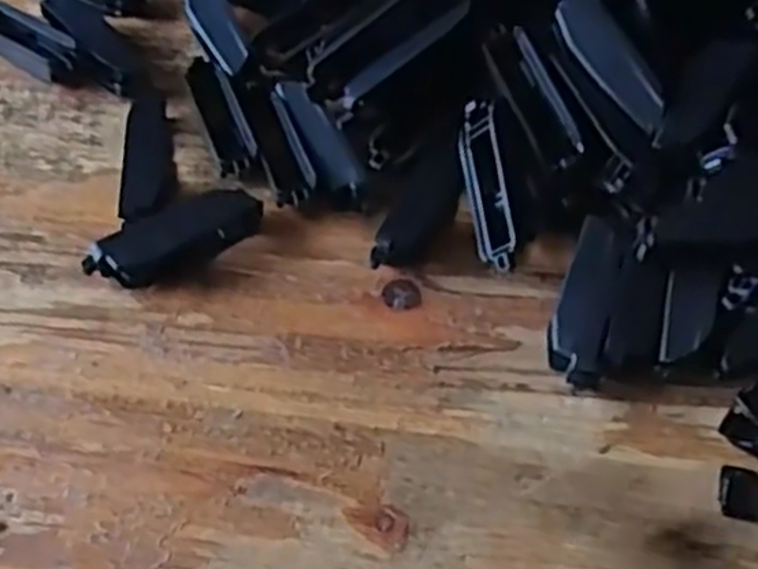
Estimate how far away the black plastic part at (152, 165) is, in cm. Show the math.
Opposite edges: (148, 90), (138, 220)
Real span: about 5.7 cm
Apparent span = sqrt((148 - 138)^2 + (220 - 90)^2) = 130 px
Focal length: about 890 px
Distance = focal length * real span / apparent span = 890 * 5.7 / 130 = 39.0 cm
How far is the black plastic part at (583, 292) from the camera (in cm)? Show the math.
Opposite edges: (603, 217), (570, 384)
Real span: about 6.7 cm
Apparent span = sqrt((603 - 570)^2 + (384 - 217)^2) = 170 px
Distance = focal length * real span / apparent span = 890 * 6.7 / 170 = 35.1 cm
